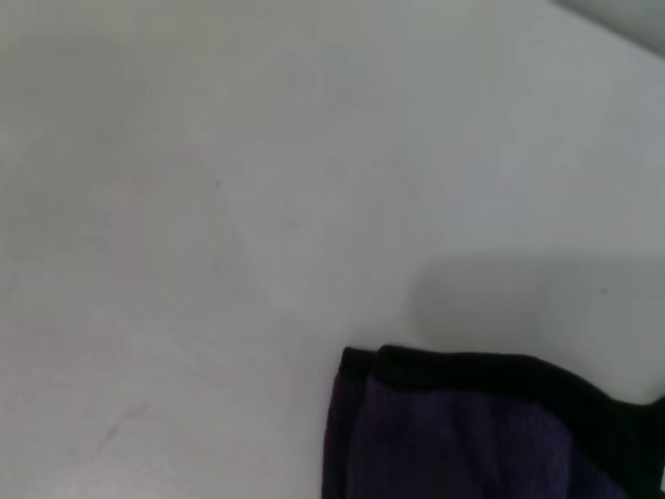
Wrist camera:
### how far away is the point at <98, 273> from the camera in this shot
Roughly 0.215 meters

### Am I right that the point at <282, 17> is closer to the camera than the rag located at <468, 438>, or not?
No

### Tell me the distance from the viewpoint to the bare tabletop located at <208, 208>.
Roughly 0.228 meters

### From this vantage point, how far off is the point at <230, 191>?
Roughly 0.232 meters

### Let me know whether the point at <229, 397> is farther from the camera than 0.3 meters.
No

